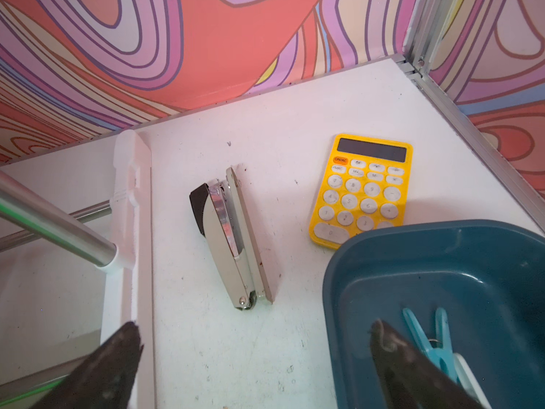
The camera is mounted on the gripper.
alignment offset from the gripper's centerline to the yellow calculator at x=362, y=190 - Right: 5 inches and down: 1 inch.
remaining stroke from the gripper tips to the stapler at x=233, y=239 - 6 inches.
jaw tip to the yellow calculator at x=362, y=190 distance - 9 inches.
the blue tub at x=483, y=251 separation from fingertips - 8 inches.
